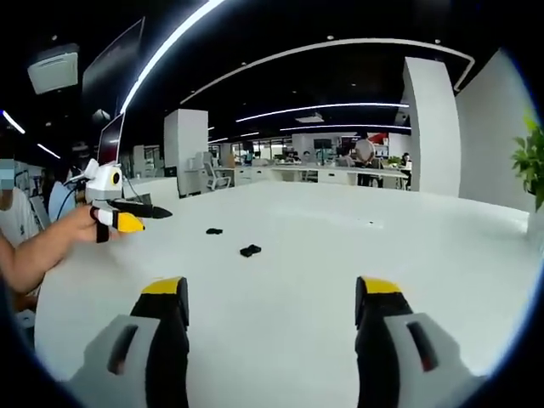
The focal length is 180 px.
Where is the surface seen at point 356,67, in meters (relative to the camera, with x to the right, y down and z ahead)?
(1.515, -2.389, 2.238)

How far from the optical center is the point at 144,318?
2.16 inches

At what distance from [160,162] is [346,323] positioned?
18.895 feet

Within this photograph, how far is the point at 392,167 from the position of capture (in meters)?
3.639

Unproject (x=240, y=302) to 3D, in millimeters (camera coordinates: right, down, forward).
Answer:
(-31, 103, 163)

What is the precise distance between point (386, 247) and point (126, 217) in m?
0.403

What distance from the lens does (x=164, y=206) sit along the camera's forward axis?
22.78 inches

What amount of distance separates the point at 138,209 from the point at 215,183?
3071 millimetres

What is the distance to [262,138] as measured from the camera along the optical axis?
4.825 m

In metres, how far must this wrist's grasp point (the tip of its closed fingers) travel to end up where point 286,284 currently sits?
0.073

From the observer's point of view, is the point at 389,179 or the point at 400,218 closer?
the point at 400,218

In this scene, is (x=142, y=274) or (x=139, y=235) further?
(x=139, y=235)

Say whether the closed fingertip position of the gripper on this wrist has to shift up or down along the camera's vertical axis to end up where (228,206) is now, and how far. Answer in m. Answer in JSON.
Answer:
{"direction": "up", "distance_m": 0.041}

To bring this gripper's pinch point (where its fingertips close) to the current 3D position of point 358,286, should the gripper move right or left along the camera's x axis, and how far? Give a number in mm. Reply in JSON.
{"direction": "right", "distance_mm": 41}

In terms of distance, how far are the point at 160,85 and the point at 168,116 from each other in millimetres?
1719

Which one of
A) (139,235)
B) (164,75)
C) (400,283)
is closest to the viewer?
(400,283)

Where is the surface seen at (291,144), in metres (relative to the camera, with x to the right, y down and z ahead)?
(0.540, -1.568, 4.643)

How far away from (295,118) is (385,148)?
2916 millimetres

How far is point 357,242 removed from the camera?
0.896 ft

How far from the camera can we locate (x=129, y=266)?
8.00 inches

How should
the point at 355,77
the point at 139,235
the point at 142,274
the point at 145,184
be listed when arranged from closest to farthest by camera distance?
1. the point at 142,274
2. the point at 139,235
3. the point at 145,184
4. the point at 355,77

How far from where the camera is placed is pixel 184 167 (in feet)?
13.934

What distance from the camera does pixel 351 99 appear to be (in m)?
3.626

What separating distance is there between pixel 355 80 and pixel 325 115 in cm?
193.9

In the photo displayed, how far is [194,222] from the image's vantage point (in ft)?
1.331

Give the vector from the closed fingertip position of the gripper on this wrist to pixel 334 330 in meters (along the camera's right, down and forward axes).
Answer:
(0.043, 0.055, -0.009)

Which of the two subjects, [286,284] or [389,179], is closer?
[286,284]
